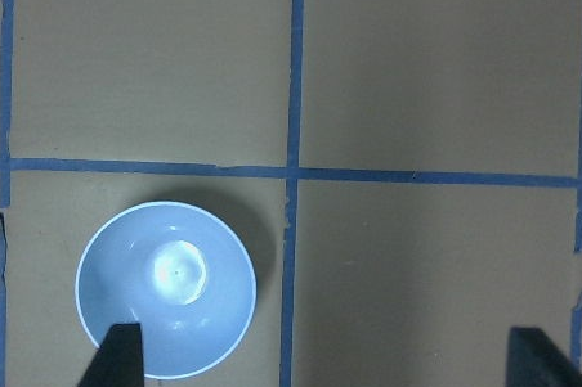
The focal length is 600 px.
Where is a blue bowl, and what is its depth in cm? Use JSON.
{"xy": [164, 266], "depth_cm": 49.8}
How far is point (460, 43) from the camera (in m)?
0.495
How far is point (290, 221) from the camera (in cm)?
50.3
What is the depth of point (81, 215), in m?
0.508
